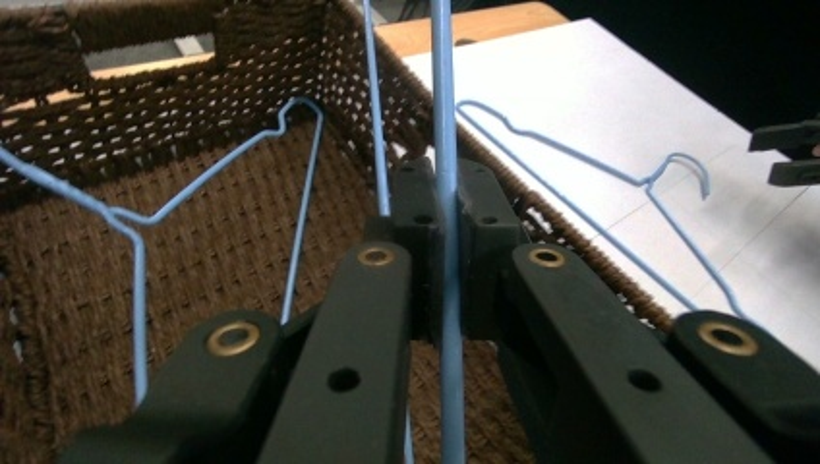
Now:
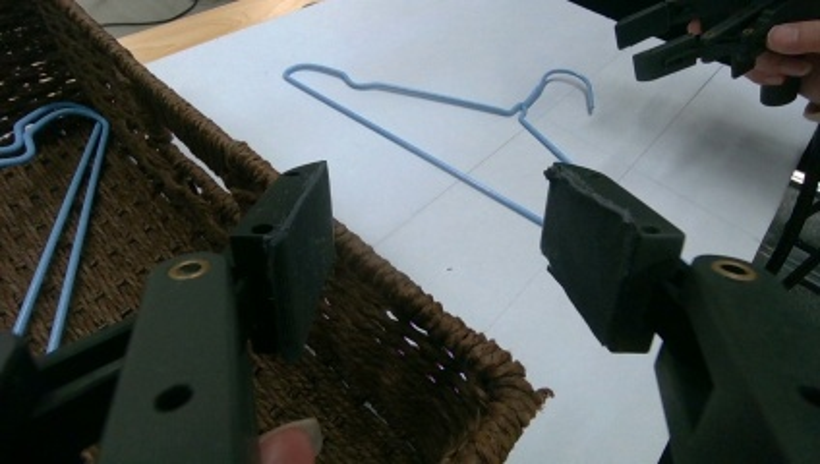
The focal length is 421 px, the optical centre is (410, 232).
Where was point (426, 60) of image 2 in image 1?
[570, 119]
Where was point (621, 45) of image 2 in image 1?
[752, 148]
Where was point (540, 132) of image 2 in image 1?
[664, 206]
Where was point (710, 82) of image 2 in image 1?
[804, 194]
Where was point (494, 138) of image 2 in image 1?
[626, 203]
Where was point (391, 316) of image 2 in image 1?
hidden
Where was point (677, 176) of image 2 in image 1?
[775, 272]
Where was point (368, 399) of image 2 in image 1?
hidden
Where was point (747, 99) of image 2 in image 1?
out of view
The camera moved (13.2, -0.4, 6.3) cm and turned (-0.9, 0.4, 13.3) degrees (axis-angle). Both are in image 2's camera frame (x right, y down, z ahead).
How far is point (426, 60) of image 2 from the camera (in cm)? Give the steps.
Same point in image 1: (570, 119)
Lens distortion: small
With the camera's turn undone = (570, 119) rotated by (0.9, -0.4, -13.3) degrees = (536, 79)
Shift in x = 536 − 426 = 110 px
Pixels from centre = 536 − 410 = 126 px
Depth = (focal length × move right − pixels from centre × move ahead) / shift = (421 × 13.2 − 126 × 6.3) / 110 = (5557.2 − 793.8) / 110 = 4763.4 / 110 = 43.3 cm
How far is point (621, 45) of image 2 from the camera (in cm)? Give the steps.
Same point in image 1: (752, 148)
Lens distortion: small
With the camera's turn undone = (752, 148) rotated by (0.9, -0.4, -13.3) degrees = (720, 65)
Shift in x = 720 − 621 = 99 px
Pixels from centre = 720 − 410 = 310 px
Depth = (focal length × move right − pixels from centre × move ahead) / shift = (421 × 13.2 − 310 × 6.3) / 99 = (5557.2 − 1953) / 99 = 3604.2 / 99 = 36.4 cm
